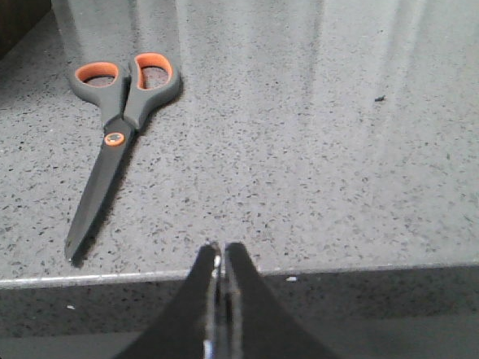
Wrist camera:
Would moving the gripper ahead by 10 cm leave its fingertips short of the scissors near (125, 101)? Yes.
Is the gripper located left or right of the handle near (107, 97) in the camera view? Right.
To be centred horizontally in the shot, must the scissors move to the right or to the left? Right.
